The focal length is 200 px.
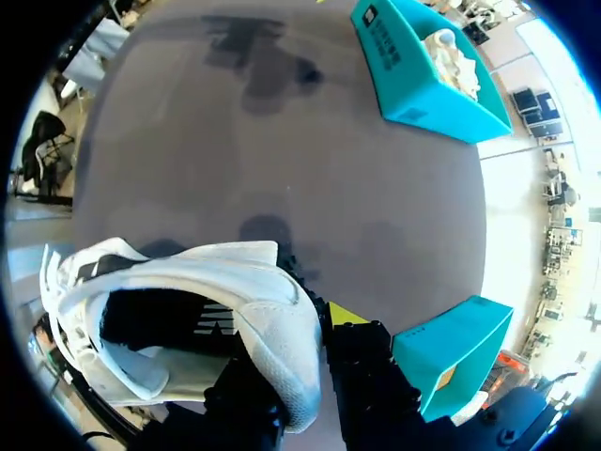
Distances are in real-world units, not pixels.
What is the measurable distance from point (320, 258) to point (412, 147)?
0.857ft

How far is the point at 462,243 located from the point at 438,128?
25.8 centimetres

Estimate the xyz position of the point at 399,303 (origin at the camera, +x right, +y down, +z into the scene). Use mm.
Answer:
(157, 133, 321)

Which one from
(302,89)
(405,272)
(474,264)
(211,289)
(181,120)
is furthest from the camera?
(474,264)

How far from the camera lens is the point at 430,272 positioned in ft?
1.097

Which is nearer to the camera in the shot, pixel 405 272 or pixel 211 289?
pixel 211 289

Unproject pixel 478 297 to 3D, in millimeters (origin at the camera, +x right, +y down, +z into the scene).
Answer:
(441, 177, 370)

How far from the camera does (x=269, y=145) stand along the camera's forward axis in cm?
25.4

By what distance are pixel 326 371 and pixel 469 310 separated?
1.151 ft

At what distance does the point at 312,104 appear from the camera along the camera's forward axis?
0.263 meters

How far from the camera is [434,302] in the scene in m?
0.345

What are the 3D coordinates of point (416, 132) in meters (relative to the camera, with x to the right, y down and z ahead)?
(0.198, -0.191, 0.310)

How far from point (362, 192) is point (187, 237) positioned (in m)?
0.265

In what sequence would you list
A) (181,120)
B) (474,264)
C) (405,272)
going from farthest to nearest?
(474,264), (405,272), (181,120)

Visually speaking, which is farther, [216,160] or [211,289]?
[216,160]

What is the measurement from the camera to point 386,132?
11.59 inches

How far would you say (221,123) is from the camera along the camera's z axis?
0.770ft

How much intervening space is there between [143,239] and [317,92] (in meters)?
0.358

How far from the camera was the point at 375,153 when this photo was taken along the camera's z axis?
0.954ft

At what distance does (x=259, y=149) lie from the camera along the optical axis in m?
0.251

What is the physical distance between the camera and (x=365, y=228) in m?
0.294

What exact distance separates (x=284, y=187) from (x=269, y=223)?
2.07 inches

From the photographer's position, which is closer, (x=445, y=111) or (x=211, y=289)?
(x=211, y=289)
